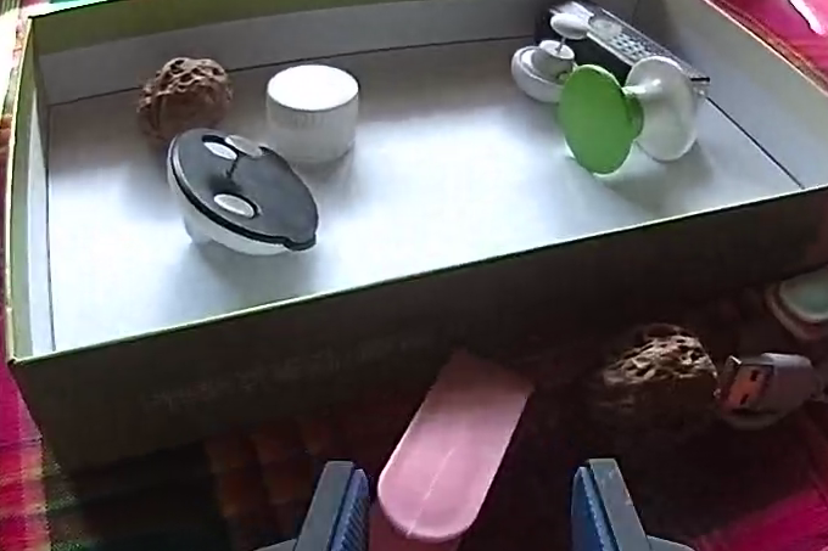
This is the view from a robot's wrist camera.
[request] Does a tool sliding straight from the white cap at (313, 111) to the green-and-white spool at (621, 117) move toward the image's right edge?
[reply] Yes.
[request] Measuring sideways from the shallow open box at (274, 372), which edge of the frame, left or right, could a ruler reach in the shortest distance?
[reply] Left.
[request] If I poke the right side of the white cap at (313, 111), as seen in the image, does it move closer to the green-and-white spool at (621, 117)?
[reply] No.
